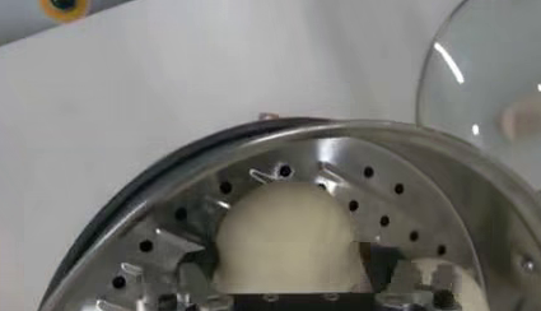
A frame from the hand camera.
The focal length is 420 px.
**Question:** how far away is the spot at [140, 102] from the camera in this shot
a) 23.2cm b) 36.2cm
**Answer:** b) 36.2cm

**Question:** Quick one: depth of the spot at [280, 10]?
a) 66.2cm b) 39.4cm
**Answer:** b) 39.4cm

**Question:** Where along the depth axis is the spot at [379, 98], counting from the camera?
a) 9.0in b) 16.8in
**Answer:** b) 16.8in

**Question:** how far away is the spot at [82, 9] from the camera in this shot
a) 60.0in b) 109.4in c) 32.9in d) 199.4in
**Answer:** c) 32.9in

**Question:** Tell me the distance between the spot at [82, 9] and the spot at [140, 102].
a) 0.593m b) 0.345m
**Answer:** a) 0.593m

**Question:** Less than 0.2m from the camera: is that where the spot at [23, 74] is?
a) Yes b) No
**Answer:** b) No

